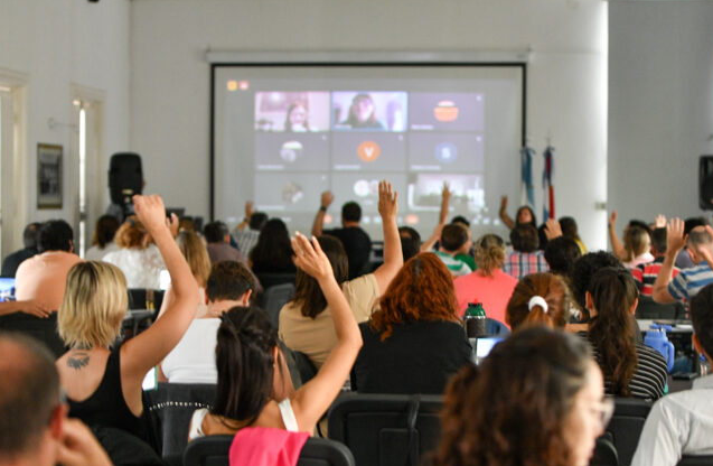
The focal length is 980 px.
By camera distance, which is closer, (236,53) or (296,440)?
(296,440)

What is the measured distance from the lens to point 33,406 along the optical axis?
4.48 ft

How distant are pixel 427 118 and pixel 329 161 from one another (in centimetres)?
152

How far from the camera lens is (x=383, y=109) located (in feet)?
45.8

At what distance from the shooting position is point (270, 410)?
8.00ft

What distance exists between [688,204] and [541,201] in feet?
6.76

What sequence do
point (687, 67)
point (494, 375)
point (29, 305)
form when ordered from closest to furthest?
point (494, 375) < point (29, 305) < point (687, 67)

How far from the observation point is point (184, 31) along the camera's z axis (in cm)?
1434

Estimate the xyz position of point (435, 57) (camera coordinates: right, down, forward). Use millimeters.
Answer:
(1124, -2477, 13859)

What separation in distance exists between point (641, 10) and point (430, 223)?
420cm

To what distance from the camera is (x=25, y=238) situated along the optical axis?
8030 mm

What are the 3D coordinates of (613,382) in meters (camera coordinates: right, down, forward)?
(0.85, 0.50, 3.25)

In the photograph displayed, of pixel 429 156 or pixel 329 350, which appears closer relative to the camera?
pixel 329 350

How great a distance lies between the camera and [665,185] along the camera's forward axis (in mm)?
13771

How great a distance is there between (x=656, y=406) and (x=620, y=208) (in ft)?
39.2

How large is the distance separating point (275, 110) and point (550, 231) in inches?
312

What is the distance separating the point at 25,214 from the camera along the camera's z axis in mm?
11033

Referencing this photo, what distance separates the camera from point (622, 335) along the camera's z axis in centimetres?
326

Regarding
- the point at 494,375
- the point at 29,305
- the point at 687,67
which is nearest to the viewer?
the point at 494,375

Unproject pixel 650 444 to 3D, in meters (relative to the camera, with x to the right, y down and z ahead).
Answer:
(0.69, 0.50, 2.31)

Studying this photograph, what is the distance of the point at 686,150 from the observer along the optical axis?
13.7 metres

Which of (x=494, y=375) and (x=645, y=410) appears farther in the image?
(x=645, y=410)

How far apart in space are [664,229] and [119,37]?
28.0 feet
